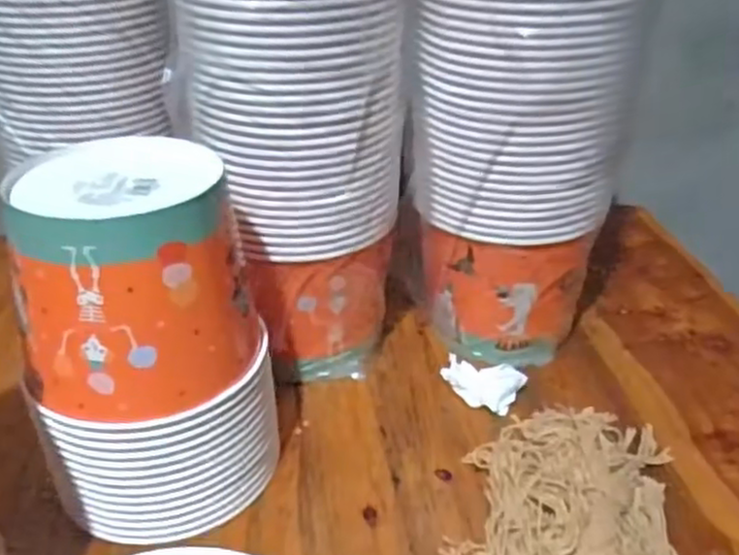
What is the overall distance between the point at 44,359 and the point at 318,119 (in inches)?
9.54

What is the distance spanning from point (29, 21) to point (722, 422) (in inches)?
25.39

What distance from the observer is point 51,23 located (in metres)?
0.59

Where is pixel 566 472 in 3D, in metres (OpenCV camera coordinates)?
(0.138, 0.136, 0.513)

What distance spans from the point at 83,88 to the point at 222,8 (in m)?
0.20

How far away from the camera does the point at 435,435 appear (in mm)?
591

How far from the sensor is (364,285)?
620mm

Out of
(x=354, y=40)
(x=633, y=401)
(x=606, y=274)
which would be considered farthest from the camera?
(x=606, y=274)

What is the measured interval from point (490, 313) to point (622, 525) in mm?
224

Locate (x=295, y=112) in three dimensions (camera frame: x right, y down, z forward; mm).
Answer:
(-53, -117, 521)

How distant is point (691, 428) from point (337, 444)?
0.29 meters

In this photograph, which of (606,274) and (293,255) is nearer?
(293,255)

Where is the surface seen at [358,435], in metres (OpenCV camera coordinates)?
(-0.009, 0.127, 0.592)

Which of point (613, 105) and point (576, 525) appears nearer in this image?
point (576, 525)

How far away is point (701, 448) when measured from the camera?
0.57 meters

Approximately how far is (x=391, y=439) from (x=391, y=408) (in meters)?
0.04

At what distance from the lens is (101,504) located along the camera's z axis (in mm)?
496

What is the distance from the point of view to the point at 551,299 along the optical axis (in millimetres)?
641

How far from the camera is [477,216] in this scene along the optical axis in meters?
0.58

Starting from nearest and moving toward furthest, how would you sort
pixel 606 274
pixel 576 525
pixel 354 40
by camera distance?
pixel 576 525, pixel 354 40, pixel 606 274

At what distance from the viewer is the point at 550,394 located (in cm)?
63.8

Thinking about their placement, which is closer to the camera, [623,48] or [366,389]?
[623,48]

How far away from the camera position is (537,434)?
0.56 meters
